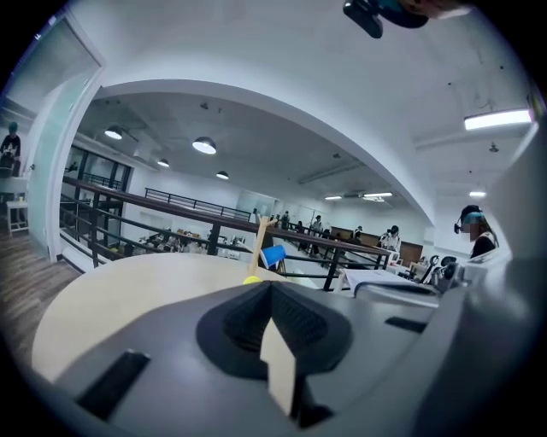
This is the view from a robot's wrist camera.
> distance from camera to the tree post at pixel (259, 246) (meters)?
~0.420 m.
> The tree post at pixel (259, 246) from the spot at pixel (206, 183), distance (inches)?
~246.0 in.
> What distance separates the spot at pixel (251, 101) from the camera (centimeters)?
~100.0 cm.
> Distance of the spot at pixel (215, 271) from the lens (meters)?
~0.602 m.
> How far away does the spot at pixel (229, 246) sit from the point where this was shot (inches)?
~40.7 in.
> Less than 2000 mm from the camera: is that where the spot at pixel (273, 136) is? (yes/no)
No.
